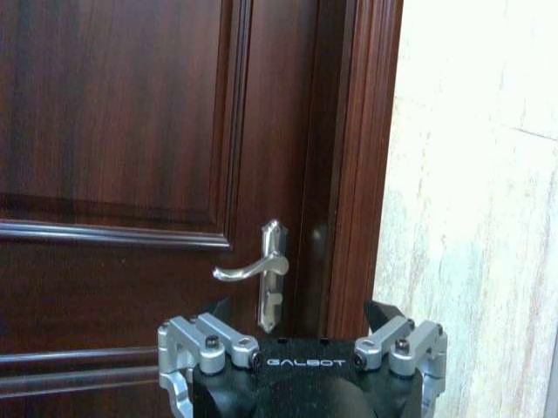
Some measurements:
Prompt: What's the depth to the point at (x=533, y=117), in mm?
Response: 525

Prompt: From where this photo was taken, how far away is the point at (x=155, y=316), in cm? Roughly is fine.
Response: 43

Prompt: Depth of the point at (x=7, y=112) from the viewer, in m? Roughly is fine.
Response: 0.36

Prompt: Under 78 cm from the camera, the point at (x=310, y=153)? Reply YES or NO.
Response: YES

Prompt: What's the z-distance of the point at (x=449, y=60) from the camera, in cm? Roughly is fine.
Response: 45

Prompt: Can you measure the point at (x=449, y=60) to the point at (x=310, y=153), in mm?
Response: 245

